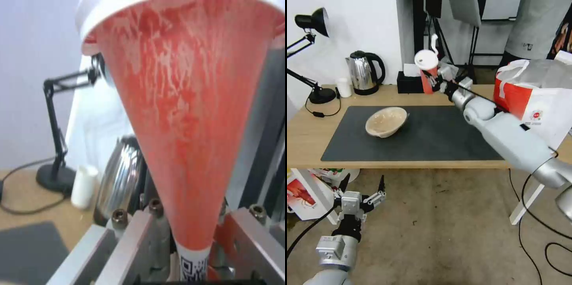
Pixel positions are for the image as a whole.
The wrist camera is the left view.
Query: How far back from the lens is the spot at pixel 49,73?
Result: 101.3 cm.
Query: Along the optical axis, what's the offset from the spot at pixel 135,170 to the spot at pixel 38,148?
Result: 50.4 cm.
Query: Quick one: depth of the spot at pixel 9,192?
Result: 62.7 cm.
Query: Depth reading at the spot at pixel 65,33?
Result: 98.9 cm.
